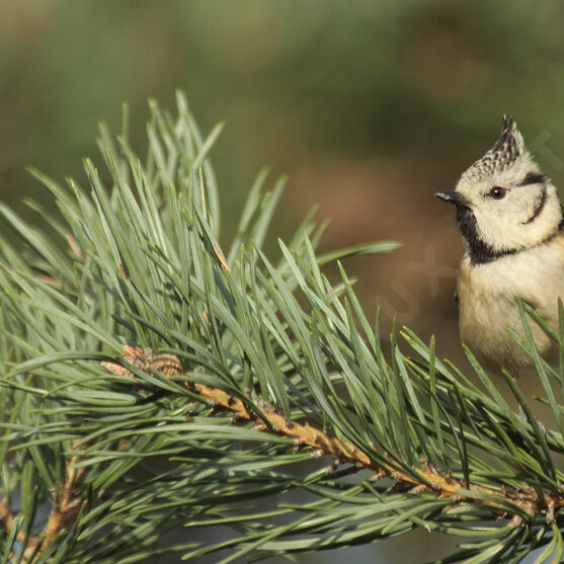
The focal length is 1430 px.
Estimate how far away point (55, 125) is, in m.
0.407
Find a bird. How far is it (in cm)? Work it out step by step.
Position in the image: (519, 257)
Opposite edges: (503, 117), (532, 365)
Apparent size = √((532 − 503)² + (365 − 117)²) = 250 px
Actual size ≈ 7.8 cm
Depth = focal length × actual size / apparent size = 1430 × 7.8 / 250 = 44.6 cm
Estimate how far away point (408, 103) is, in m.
0.418
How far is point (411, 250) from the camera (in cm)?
43.9
